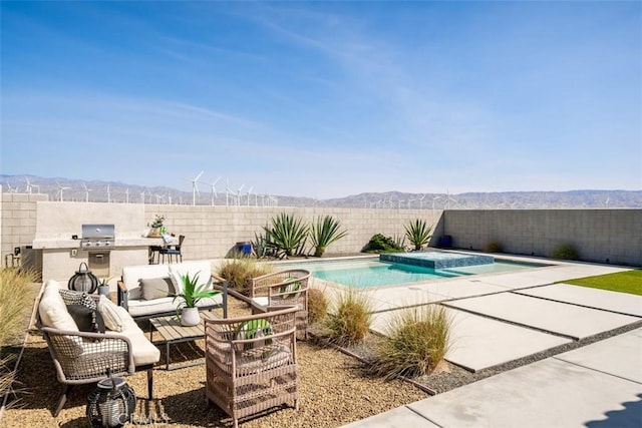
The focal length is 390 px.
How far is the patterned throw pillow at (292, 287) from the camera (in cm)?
527.0
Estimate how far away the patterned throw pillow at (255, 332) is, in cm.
315.4
